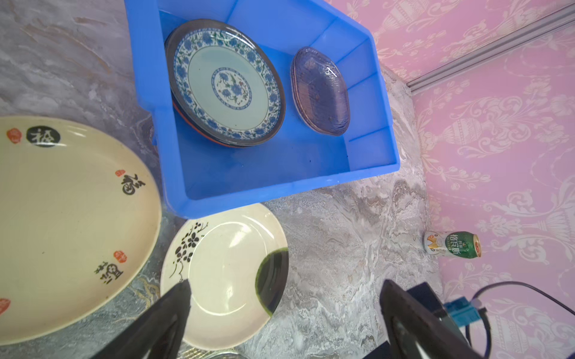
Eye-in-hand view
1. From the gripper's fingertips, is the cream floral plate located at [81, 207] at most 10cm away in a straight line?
No.
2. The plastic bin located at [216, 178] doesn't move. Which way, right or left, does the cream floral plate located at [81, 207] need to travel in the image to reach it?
Right.
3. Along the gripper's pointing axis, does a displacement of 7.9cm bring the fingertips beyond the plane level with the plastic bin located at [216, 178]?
No.
